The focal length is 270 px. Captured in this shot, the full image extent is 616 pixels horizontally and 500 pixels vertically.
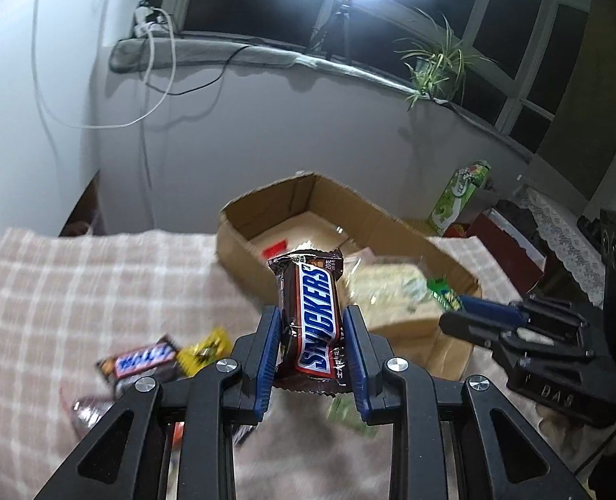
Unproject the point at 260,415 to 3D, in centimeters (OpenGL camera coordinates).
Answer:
(-1.4, -4.8, -6.8)

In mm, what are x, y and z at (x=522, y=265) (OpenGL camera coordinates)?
(683, -57, -676)

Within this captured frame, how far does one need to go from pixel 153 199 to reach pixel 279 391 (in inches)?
25.71

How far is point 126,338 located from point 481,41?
2106mm

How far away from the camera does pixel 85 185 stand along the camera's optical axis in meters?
0.470

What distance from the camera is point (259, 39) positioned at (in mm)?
995

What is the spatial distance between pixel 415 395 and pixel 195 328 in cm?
20.3

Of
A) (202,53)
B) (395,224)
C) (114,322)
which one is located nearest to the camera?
(114,322)

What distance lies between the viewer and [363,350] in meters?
0.087

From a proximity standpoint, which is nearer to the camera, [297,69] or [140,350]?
[140,350]

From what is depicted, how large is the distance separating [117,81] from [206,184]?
36.6cm

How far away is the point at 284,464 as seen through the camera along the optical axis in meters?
0.155

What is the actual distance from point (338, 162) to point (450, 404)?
2.372 ft

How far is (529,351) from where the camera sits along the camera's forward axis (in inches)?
4.09

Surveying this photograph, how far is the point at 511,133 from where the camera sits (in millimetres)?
1606

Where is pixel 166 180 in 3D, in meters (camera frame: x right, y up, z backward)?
(-0.369, 0.179, -0.629)

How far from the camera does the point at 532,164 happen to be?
2.834 feet

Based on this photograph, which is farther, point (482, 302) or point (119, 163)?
point (119, 163)

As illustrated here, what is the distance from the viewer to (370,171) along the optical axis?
2.531 feet

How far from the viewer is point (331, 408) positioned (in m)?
0.198

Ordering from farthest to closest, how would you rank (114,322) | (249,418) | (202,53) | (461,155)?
1. (461,155)
2. (202,53)
3. (114,322)
4. (249,418)

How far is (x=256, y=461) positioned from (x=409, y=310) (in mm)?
192

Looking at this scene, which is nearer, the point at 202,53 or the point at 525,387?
the point at 525,387
